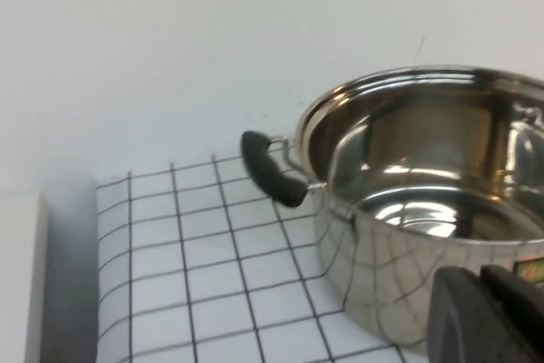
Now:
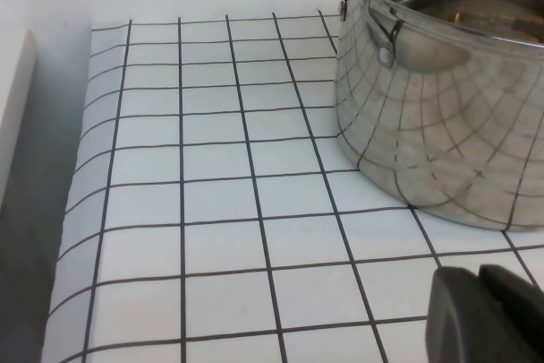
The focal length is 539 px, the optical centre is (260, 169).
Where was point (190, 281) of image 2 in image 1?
out of view
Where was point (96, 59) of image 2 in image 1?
[103, 215]
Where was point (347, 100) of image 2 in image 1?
[326, 255]
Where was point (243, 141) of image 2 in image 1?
[242, 292]
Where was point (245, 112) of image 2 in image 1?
[241, 260]
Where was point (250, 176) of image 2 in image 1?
[252, 327]
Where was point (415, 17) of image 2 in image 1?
[366, 217]
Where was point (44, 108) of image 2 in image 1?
[59, 254]
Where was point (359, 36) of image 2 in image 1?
[326, 213]
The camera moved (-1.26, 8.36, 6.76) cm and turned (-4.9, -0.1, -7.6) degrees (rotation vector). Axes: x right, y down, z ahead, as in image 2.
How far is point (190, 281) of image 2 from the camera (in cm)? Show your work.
In image 1: out of view, so can't triangulate
Depth ≈ 31.2 cm
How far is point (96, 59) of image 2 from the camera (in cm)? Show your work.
In image 1: (103, 215)
Lens distortion: small
Corrected for the turn = (103, 215) rotated by (4.9, 0.1, 7.6) degrees = (103, 148)
Parallax in y = 148 − 59 = 89 px
Pixels from centre = 148 − 169 = -21 px
Depth = (focal length × move down − pixels from centre × move ahead) / parallax = (539 × 8.36 − (-21) × 6.76) / 89 = (4506.04 − (-141.96)) / 89 = 4648 / 89 = 52.2 cm
